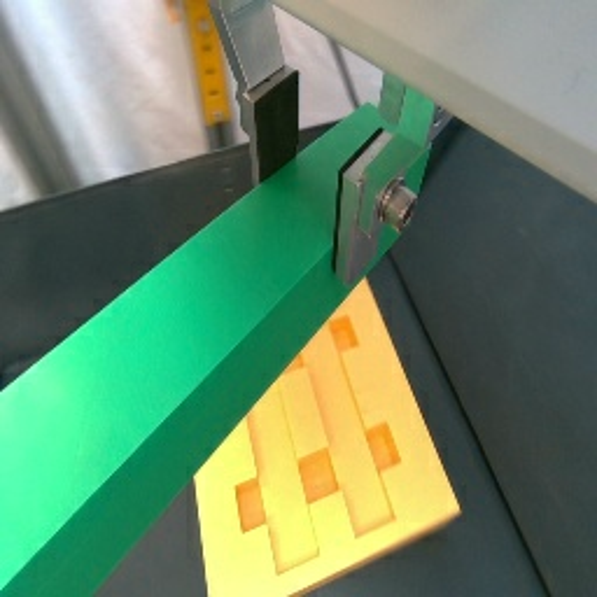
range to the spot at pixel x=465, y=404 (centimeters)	41.7
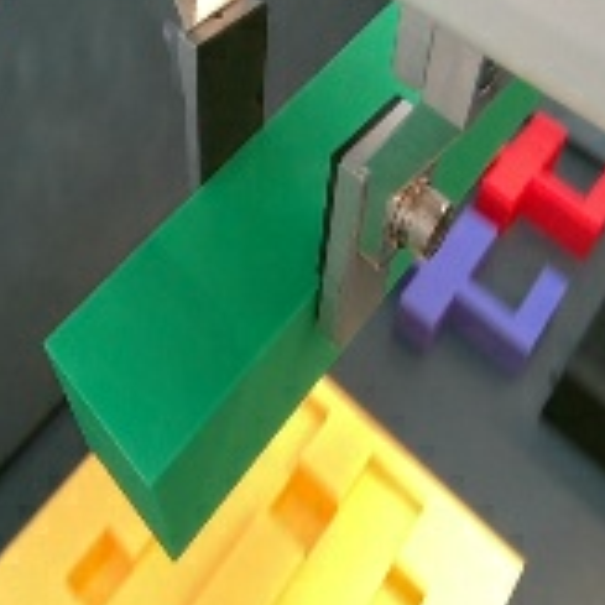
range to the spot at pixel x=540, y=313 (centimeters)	46.3
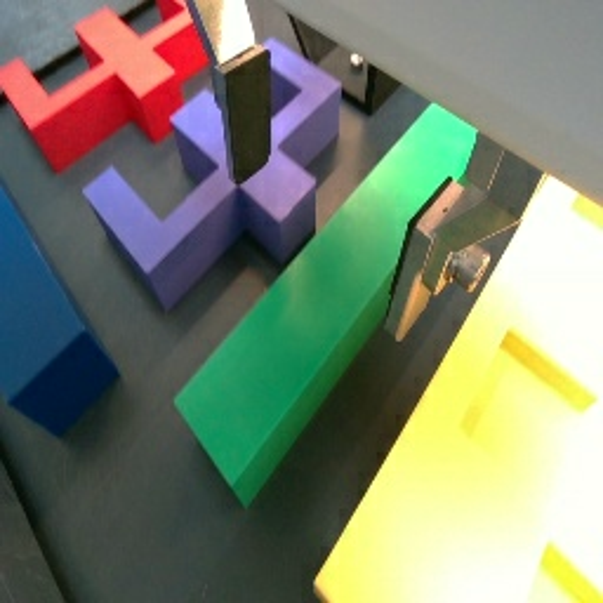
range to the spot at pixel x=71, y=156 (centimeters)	26.5
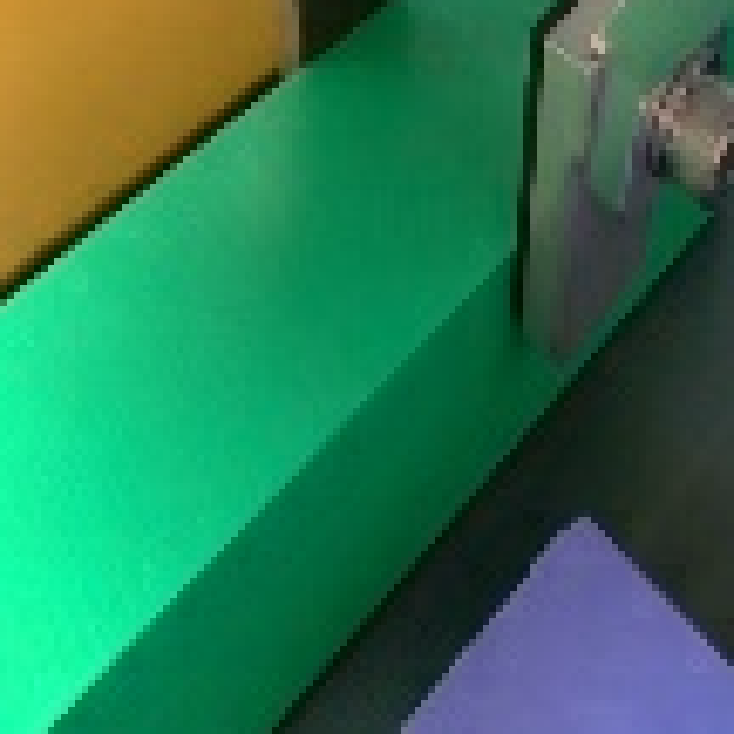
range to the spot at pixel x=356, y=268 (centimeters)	14.0
